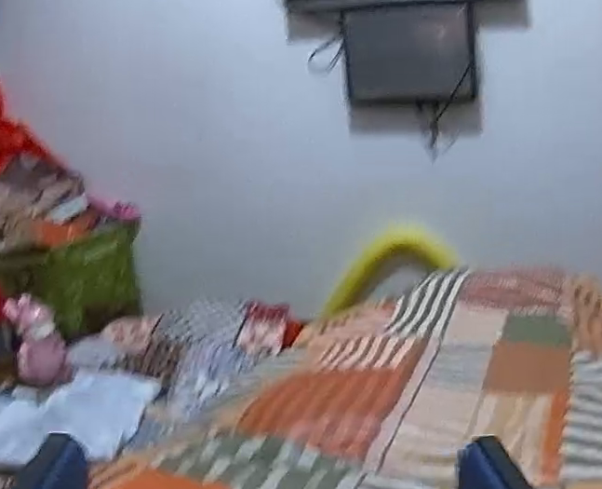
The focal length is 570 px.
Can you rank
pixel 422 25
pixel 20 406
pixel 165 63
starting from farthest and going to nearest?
pixel 165 63 > pixel 422 25 > pixel 20 406

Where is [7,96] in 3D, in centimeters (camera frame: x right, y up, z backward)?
(-123.2, 65.8, -217.3)

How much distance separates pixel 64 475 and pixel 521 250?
177.5 centimetres

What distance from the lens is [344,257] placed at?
1.900m

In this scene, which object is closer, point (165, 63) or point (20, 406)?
point (20, 406)

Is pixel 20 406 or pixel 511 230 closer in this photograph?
pixel 20 406

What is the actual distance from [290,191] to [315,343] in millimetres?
1035

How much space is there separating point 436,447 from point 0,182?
6.546ft

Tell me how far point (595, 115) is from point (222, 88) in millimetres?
1201

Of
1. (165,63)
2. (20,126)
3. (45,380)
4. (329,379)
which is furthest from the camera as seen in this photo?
(20,126)

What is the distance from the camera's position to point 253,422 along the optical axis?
66.1 cm

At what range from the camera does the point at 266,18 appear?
178.9cm

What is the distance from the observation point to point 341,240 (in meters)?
1.890

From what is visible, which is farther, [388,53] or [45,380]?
[388,53]

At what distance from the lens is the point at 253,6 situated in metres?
1.793

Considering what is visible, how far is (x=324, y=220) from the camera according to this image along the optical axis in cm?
189.3

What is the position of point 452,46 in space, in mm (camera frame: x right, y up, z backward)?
(442, 581, -1568)

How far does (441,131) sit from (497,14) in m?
0.410

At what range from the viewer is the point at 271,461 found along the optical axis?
1.972ft

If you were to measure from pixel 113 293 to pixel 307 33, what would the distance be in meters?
1.103

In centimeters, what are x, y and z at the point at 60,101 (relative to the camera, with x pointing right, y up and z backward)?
(-94.6, 58.4, -210.3)

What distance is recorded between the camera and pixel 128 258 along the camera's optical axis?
2.063 metres

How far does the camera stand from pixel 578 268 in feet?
5.456
